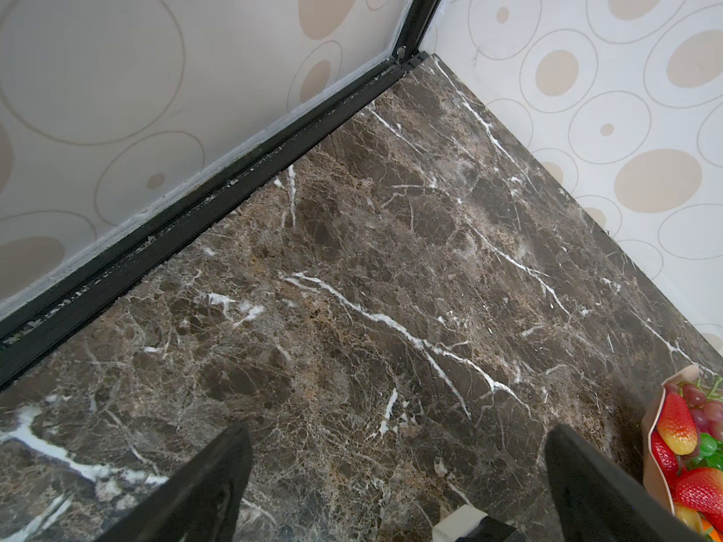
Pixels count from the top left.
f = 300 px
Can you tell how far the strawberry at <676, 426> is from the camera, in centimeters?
approximately 34 cm
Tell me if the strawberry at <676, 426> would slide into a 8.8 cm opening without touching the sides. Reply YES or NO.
YES
